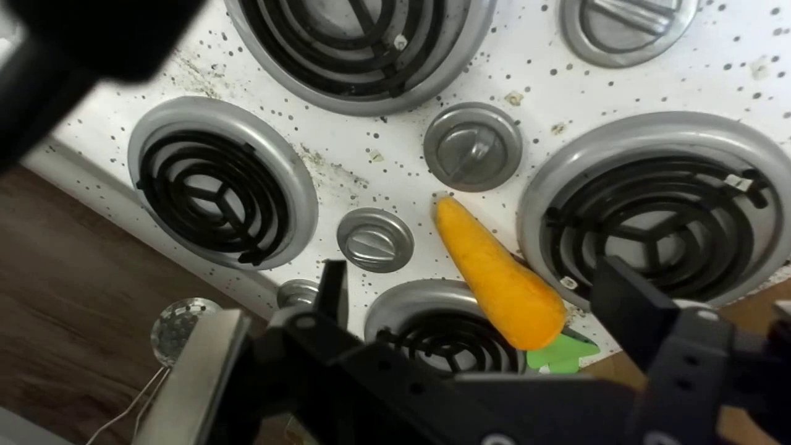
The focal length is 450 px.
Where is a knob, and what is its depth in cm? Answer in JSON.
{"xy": [473, 147], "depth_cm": 23.7}
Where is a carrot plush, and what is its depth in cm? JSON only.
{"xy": [501, 278], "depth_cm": 27.0}
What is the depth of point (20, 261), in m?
0.309
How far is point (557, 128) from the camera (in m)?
0.239
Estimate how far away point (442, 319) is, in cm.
32.4
